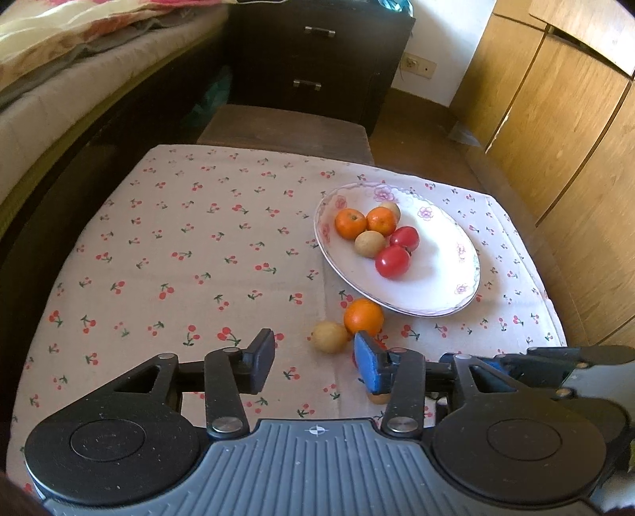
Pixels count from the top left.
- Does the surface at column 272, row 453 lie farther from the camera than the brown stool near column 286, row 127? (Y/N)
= N
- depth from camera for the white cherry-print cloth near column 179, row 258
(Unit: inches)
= 10.0
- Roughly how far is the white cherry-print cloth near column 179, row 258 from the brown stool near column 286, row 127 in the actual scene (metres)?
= 0.312
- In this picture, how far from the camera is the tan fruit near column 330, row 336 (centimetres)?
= 22.2
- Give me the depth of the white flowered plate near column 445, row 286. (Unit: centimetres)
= 29.2
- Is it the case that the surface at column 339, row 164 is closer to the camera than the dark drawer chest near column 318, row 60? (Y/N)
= Y
